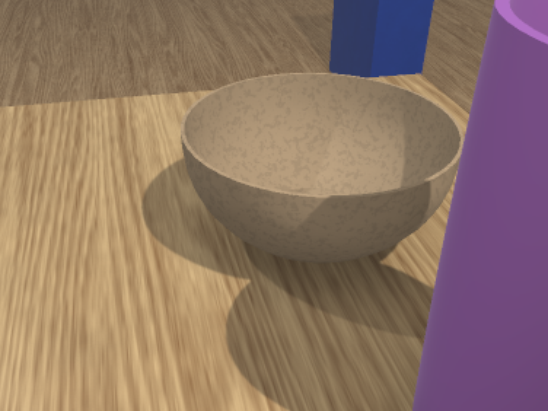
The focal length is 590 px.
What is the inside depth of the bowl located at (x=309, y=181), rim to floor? 8.4 cm
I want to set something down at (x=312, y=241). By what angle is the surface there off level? 71°
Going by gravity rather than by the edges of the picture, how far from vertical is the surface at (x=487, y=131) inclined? 1°
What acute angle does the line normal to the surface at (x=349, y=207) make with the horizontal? 1°
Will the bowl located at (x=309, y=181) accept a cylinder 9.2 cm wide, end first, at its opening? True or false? true
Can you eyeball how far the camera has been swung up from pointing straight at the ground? 57°
